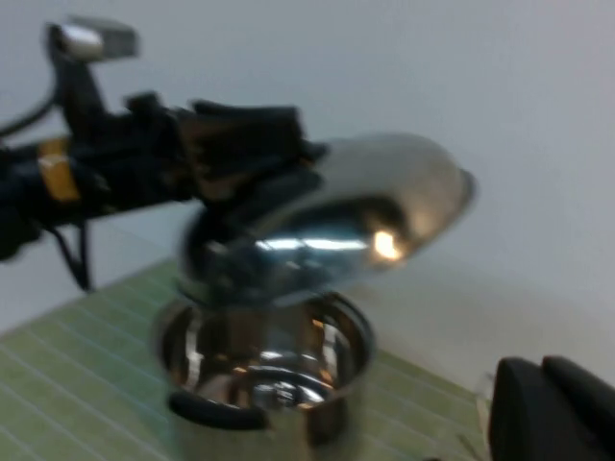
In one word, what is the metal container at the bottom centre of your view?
Pot
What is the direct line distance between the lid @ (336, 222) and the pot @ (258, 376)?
~38.1 centimetres
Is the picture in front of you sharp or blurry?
The picture is rather blurry, with soft edges throughout.
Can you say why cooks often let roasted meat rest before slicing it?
Resting helps the meat keep more of its juices when it is cut.
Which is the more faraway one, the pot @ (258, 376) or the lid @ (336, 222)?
The pot
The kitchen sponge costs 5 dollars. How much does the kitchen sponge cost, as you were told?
5 dollars
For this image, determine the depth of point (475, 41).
~56.6 centimetres
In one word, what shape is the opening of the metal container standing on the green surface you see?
Round
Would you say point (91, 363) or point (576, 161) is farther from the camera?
Point (91, 363)
